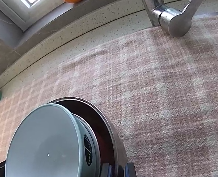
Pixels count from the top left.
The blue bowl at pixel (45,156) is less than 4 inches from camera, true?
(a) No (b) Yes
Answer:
a
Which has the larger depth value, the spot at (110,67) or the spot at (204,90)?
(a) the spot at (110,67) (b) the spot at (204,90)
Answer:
a
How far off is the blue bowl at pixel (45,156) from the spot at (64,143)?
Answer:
1.2 inches.
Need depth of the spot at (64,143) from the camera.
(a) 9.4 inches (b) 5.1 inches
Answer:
b
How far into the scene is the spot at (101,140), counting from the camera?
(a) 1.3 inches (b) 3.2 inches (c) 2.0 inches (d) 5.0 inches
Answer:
d
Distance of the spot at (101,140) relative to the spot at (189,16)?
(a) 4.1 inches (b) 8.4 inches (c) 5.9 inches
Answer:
b
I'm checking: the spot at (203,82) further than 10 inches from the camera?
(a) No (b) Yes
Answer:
a
